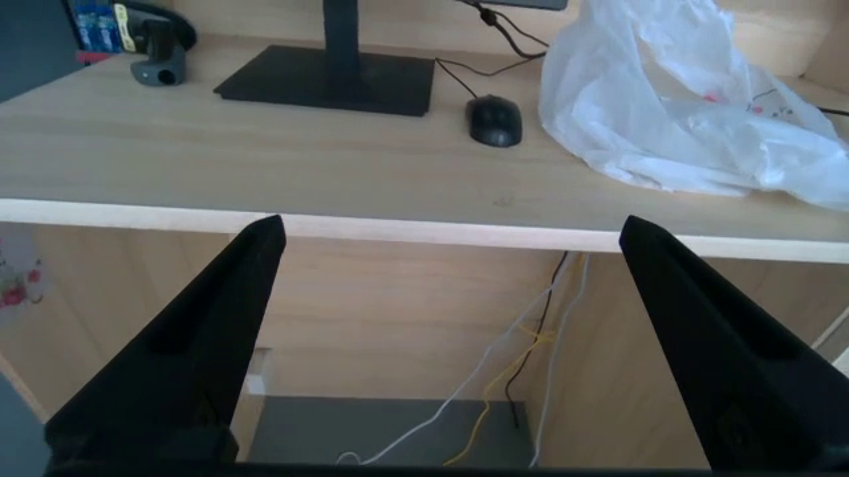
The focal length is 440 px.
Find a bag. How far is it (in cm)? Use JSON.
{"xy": [677, 118], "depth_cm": 36.2}
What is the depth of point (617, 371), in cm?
78.7
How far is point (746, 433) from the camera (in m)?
0.081
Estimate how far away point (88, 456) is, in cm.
6.2
